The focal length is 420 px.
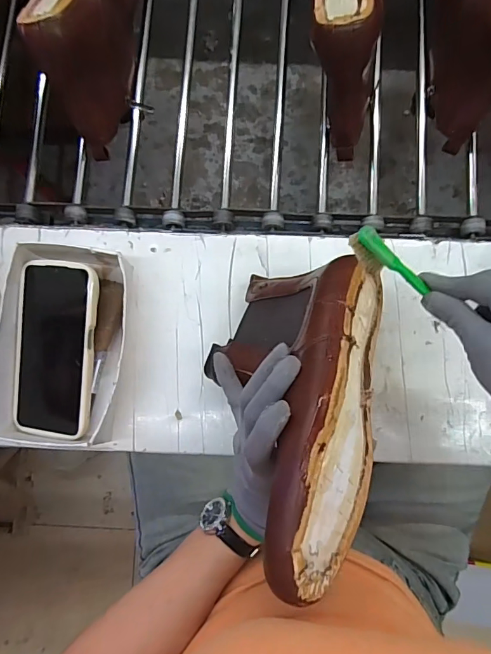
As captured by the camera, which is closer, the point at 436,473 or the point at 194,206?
the point at 436,473

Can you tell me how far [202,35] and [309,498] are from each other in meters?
0.77

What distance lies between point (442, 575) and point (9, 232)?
62.5 centimetres

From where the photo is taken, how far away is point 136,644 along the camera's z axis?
0.29 m

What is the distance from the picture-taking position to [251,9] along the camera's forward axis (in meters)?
0.73

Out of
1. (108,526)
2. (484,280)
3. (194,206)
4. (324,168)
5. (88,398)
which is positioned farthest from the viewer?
(108,526)

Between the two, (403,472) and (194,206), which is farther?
(194,206)

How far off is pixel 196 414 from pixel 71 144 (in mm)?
383

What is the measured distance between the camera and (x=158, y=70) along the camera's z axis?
2.376 feet

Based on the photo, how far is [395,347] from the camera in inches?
17.20

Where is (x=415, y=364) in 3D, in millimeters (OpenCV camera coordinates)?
(177, 39, 435)

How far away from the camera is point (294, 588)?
0.749 feet

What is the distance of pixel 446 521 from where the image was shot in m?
0.50

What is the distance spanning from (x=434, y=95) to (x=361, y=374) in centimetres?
40.7

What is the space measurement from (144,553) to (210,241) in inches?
14.97

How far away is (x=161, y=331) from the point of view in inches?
17.42

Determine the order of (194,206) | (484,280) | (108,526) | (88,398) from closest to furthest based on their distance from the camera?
(484,280) < (88,398) < (194,206) < (108,526)

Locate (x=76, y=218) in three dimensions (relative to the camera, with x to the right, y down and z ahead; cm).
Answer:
(-20.0, -12.7, 49.7)

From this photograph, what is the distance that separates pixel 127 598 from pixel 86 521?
996mm

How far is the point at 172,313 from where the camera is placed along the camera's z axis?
1.460 feet

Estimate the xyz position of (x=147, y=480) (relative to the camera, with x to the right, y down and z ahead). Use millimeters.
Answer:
(-126, 198, 532)

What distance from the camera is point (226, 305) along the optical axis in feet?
1.46

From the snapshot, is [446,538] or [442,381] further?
[446,538]
